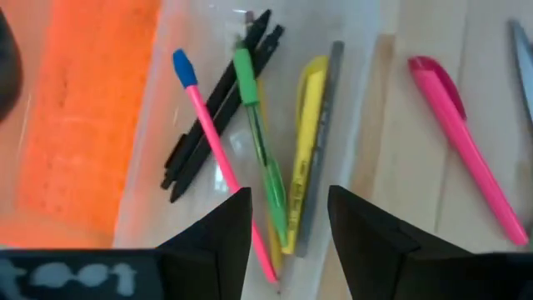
1. Does reaching the pink marker at pixel (434, 82) mean moving the hand left or right?
Easy: right.
2. Q: fingertip offset to the black pen at pixel (269, 46) in gripper frame?
Should be 1.0 centimeters left, 6.1 centimeters up and 9.4 centimeters forward.
3. How far does the hand have to reach forward to get level with the pink marker at pixel (434, 82)?
Still 8.3 centimeters.
4. If the end effector travels 3 centimeters straight along where it's pointed, does it stop short of the green pen at pixel (271, 173)?
Yes
5. lateral offset of the green pen at pixel (271, 173) from the gripper fingers?
For the green pen at pixel (271, 173): 0.9 centimeters left.
